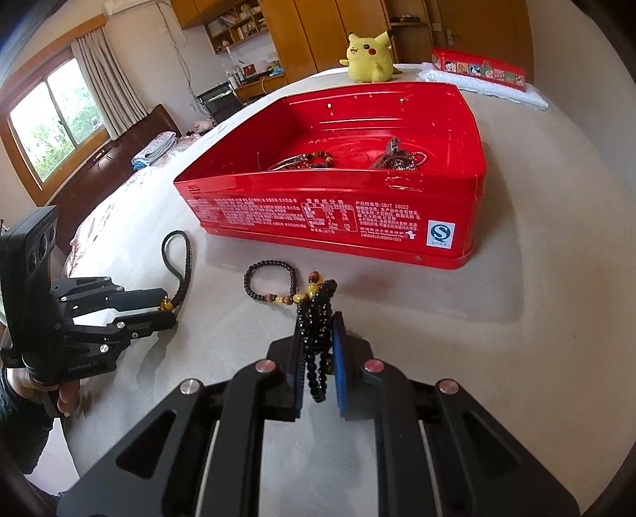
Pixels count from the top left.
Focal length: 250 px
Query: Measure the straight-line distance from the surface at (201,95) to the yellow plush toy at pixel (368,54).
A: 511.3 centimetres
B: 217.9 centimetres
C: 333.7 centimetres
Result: B
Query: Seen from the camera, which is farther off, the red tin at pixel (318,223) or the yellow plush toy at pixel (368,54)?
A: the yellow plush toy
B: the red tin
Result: A
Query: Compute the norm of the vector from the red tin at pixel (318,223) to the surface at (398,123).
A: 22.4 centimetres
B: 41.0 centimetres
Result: A
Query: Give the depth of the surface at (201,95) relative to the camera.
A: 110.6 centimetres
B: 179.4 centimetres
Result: B
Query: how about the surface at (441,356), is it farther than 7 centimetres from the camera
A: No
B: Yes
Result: B
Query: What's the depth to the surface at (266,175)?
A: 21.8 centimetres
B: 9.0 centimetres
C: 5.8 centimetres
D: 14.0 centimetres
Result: D
